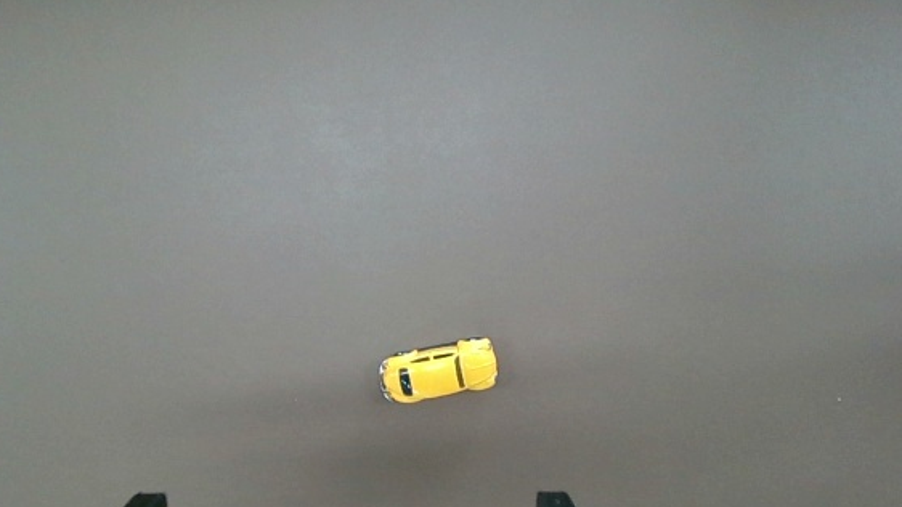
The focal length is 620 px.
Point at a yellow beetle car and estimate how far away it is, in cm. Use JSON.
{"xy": [450, 368], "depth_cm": 56.7}
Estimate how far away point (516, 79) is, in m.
0.58
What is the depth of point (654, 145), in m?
0.59
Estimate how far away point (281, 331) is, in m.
0.59
